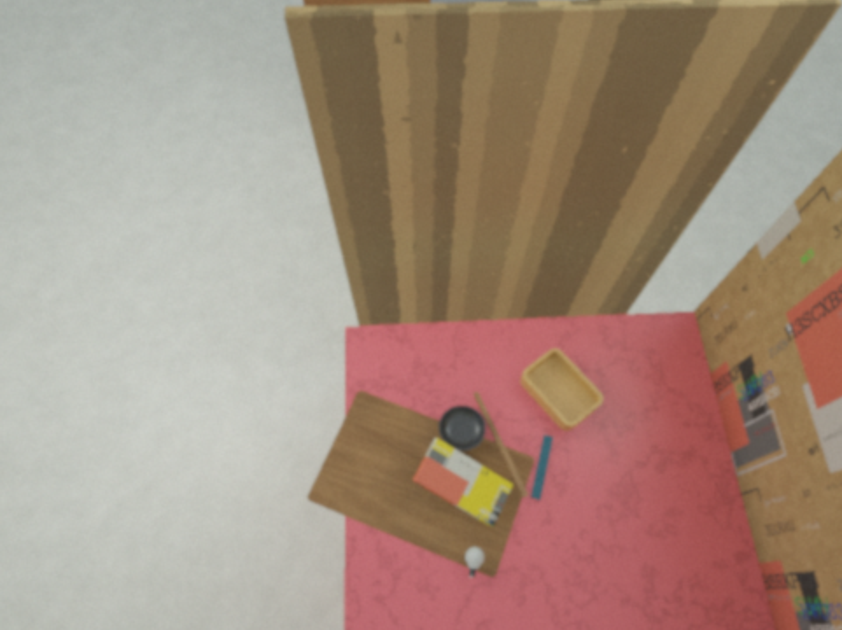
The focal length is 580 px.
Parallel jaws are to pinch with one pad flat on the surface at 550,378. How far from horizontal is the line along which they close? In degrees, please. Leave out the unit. 90
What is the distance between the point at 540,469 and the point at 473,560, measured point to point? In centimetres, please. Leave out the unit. 20.4
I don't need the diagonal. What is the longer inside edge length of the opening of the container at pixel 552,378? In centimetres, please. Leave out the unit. 12.5
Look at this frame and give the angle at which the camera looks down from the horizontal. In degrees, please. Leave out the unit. 63
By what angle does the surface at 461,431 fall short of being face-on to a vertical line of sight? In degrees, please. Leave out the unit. 1
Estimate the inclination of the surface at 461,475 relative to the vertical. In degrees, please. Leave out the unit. 71
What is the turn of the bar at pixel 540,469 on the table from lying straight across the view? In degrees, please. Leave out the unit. 74
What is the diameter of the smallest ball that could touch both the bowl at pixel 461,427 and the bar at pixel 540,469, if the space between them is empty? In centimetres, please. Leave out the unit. 10.7
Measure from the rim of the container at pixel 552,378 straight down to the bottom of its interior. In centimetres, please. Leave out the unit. 2.8
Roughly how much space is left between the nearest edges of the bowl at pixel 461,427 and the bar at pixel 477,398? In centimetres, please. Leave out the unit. 1.4
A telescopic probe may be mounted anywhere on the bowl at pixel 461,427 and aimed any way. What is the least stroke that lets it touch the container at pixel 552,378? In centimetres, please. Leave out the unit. 10.5
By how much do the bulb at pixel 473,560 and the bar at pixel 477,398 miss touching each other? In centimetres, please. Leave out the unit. 12.1
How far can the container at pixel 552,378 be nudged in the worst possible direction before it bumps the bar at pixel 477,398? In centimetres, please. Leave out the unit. 8.4
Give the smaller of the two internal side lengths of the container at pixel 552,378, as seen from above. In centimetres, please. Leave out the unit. 8.0
